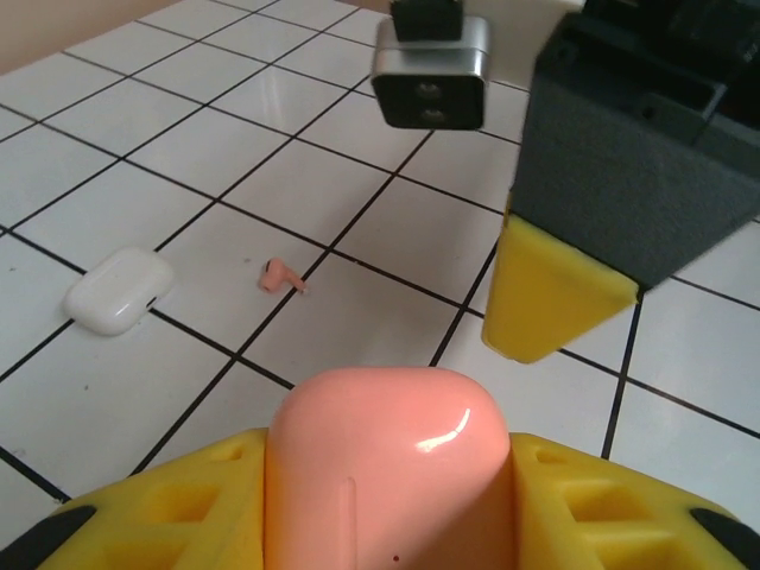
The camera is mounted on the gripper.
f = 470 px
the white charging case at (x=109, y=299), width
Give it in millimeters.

roughly 57 mm

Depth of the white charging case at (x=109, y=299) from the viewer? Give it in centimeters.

roughly 26.9 cm

